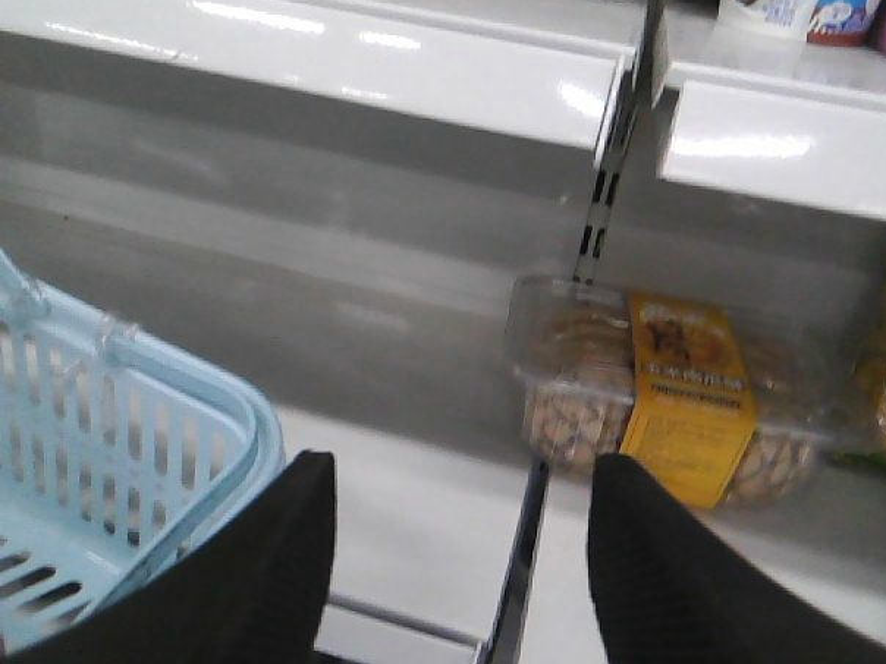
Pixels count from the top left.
> How far left/right must the TCP travel to sit in line with the yellow label near (693, 424)?
1. 14.1 cm to the left 2. 14.1 cm to the right
2
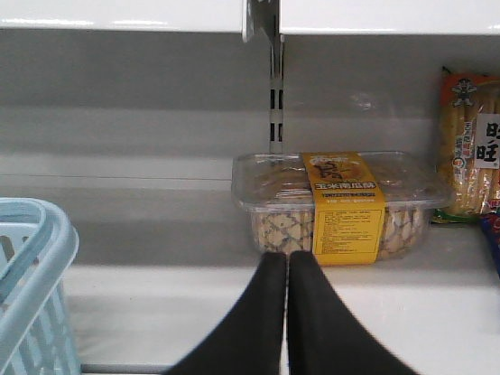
> How far left/right must the TCP travel to sit in line with the basket near (39, 239)?
1. 15.7 cm to the left 2. 15.7 cm to the right
1
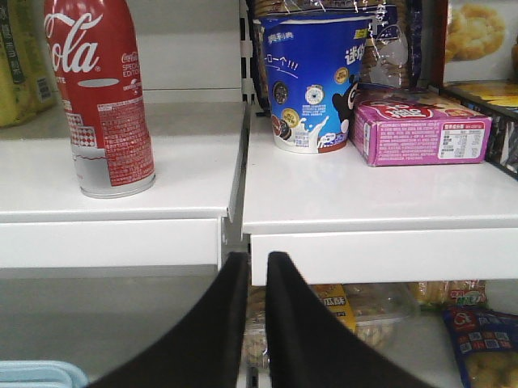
> How far left/right must the TCP travel to sit in line with the yellow label near (332, 294)?
1. 9.7 cm to the right 2. 9.7 cm to the left
1
